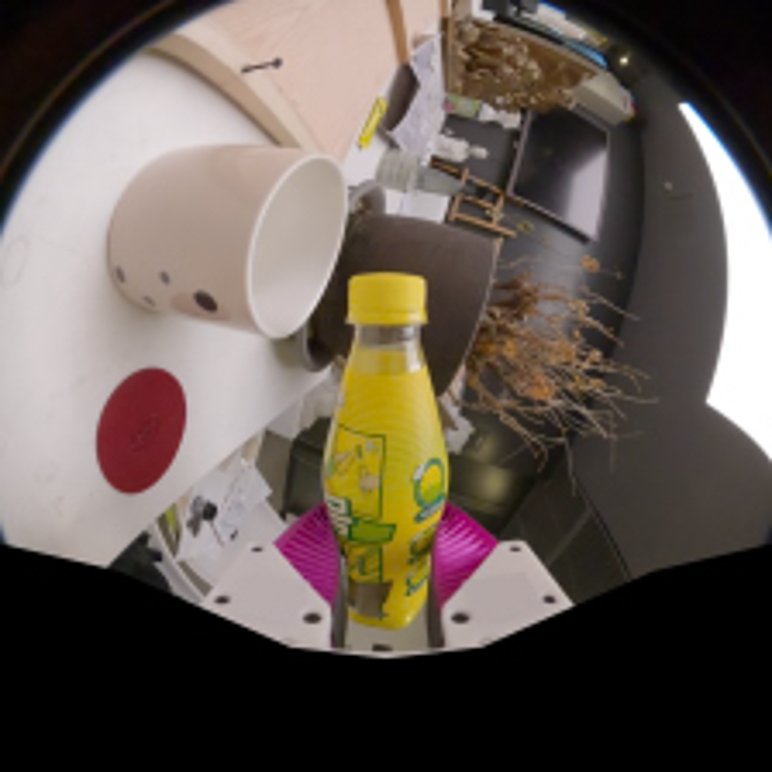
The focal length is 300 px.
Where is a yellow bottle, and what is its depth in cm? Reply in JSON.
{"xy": [384, 477], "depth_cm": 10.1}
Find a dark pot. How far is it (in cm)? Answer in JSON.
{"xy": [456, 267], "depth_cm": 28.9}
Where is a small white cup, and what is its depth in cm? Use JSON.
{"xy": [242, 236], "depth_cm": 7.5}
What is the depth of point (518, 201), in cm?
195.1
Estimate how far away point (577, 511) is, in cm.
208.5
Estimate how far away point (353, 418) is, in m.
0.10
